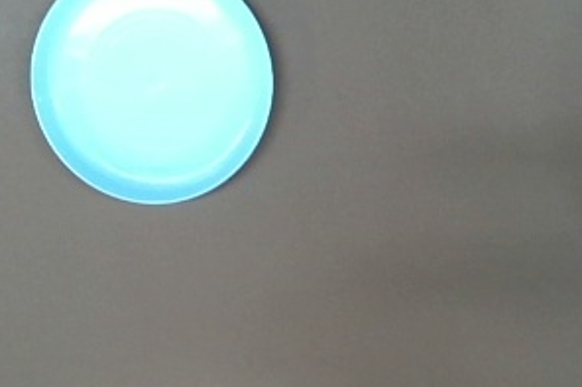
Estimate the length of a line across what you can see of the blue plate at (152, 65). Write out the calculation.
Real size ≈ 18.3 cm
Edges: (32, 80), (272, 80)
Size in pixels = 272 − 32 = 240 px
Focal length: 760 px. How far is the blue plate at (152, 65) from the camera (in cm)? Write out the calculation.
Depth = focal length × real size ÷ size in pixels = 760 × 18.3 ÷ 240 = 58.0 cm
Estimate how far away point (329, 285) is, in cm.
61.8
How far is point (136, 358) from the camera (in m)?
0.643
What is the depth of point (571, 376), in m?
0.624
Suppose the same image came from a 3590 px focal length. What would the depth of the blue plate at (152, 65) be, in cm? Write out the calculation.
Depth = focal length × real size ÷ size in pixels = 3590 × 18.3 ÷ 240 = 273.7 cm
